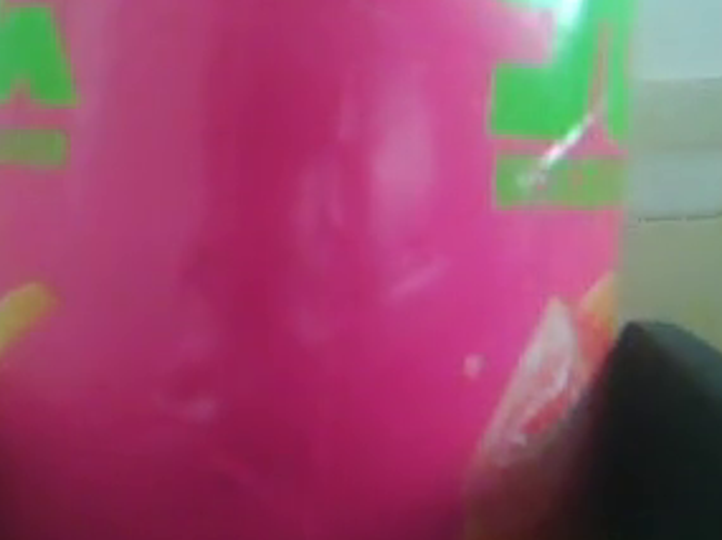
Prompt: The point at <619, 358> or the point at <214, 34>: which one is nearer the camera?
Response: That's the point at <214, 34>.

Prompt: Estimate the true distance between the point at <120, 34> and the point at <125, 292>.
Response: Roughly 0.7 inches.

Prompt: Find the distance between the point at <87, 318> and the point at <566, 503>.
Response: About 1.6 inches apart.

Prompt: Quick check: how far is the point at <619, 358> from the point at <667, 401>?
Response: My estimate is 0.4 inches.

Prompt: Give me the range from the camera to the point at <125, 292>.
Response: Roughly 3.4 inches.

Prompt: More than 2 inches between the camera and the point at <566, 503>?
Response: Yes.

